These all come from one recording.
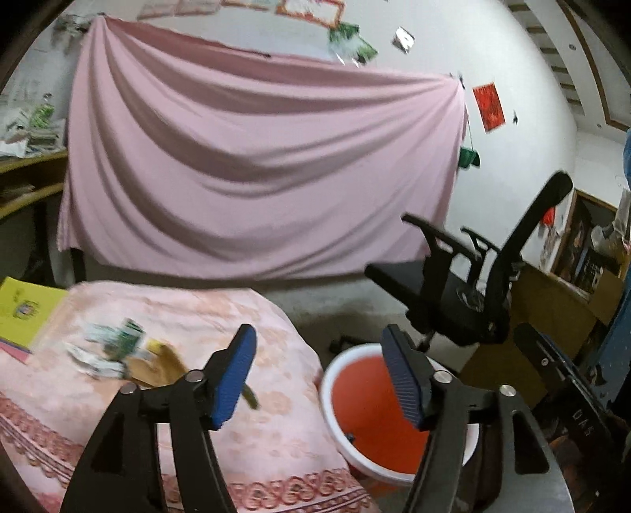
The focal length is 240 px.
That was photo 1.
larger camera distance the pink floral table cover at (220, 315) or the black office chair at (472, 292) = the black office chair
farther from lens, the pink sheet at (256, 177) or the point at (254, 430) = the pink sheet at (256, 177)
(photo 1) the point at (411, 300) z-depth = 64 cm
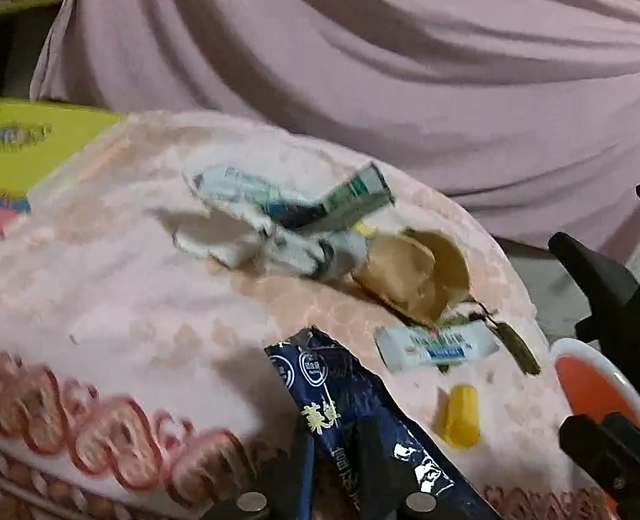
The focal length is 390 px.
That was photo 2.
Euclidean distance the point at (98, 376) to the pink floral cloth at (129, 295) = 4 cm
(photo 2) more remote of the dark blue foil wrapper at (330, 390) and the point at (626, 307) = the point at (626, 307)
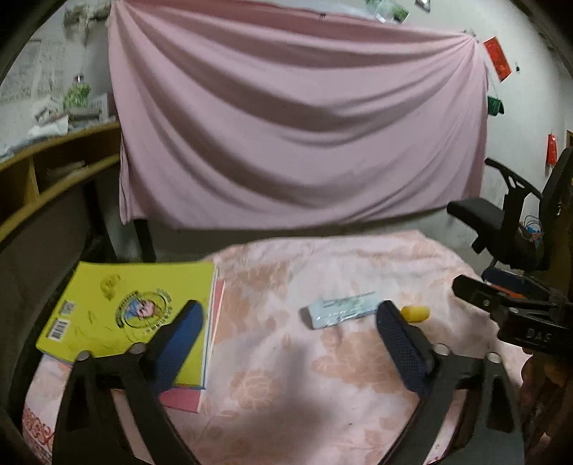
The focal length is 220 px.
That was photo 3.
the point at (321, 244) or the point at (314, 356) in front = the point at (314, 356)
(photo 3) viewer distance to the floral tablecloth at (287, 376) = 13 cm
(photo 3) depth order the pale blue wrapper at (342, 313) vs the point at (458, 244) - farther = the point at (458, 244)
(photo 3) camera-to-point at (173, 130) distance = 66 cm
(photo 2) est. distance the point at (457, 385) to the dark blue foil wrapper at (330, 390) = 8 cm
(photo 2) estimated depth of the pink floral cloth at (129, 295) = 14 cm
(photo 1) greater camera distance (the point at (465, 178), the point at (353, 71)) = the point at (465, 178)
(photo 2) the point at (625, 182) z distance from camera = 96 cm
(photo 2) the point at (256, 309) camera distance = 16 cm
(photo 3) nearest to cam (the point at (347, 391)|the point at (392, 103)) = the point at (347, 391)
